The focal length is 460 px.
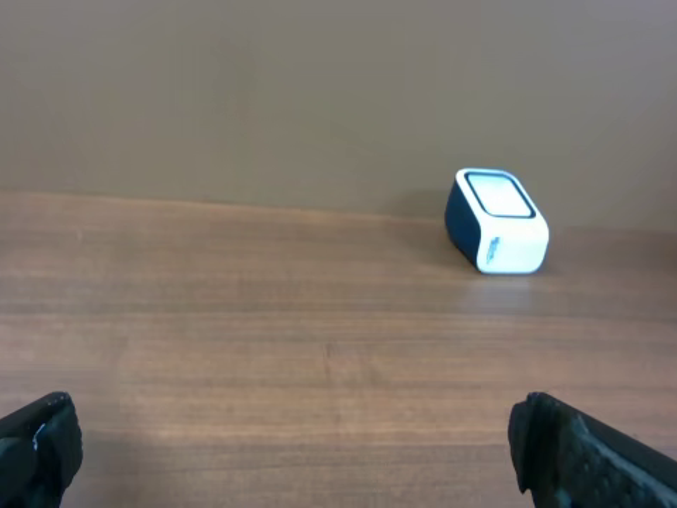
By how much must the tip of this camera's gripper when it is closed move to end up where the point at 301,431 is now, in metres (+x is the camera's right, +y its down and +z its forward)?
(-0.017, 0.087, 0.216)

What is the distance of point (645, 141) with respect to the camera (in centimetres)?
67.1

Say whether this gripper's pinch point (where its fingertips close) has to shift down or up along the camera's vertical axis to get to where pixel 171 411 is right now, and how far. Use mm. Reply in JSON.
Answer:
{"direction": "down", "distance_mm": 74}

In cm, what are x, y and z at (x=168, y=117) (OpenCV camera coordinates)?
(-20.7, -16.6, 54.3)

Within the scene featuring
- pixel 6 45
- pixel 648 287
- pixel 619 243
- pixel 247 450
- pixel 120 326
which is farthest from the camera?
pixel 619 243

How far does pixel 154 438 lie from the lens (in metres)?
0.285

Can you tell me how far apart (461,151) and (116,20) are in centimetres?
45.1

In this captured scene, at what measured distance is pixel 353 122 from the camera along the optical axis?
58.6cm

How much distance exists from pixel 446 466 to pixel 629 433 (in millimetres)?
159

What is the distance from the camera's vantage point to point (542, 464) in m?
0.091

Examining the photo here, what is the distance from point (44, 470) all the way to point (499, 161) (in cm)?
65.5

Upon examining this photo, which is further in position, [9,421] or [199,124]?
[199,124]

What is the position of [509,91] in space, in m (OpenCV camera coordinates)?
(0.217, -0.208, 0.600)

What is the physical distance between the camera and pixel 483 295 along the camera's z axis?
1.668ft

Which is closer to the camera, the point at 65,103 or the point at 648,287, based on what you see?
the point at 65,103

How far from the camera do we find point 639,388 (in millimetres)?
412

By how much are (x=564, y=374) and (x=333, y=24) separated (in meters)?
0.434

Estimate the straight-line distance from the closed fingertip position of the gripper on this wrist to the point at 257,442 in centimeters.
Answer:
22.6

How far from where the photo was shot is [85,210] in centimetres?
53.4

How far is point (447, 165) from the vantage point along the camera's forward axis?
639 mm

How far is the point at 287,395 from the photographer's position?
337 mm

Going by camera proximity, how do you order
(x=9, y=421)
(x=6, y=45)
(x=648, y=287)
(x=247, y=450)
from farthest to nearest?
(x=648, y=287), (x=6, y=45), (x=247, y=450), (x=9, y=421)

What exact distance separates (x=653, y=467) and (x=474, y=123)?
0.599 metres

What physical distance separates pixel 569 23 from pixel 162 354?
1.932 feet

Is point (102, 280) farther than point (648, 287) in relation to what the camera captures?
No

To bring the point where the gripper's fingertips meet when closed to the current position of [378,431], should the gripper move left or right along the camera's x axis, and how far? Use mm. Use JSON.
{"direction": "right", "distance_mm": 36}

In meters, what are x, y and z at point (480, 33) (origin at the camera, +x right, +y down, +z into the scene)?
(0.168, -0.263, 0.558)
